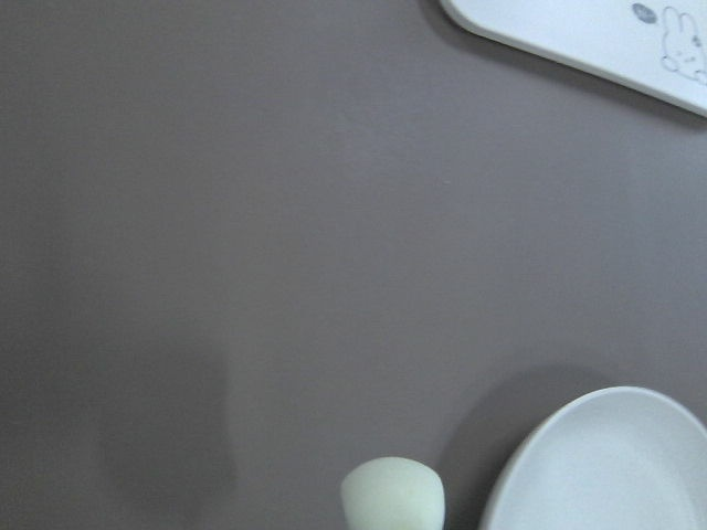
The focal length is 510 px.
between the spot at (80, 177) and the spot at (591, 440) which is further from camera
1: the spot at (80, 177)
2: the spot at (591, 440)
2

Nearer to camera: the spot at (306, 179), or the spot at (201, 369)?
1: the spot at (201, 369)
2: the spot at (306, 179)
1

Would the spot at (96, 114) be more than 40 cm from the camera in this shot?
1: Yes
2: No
2

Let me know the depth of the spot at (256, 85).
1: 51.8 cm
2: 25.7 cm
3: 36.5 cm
2

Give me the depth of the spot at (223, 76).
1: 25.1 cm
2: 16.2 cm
1

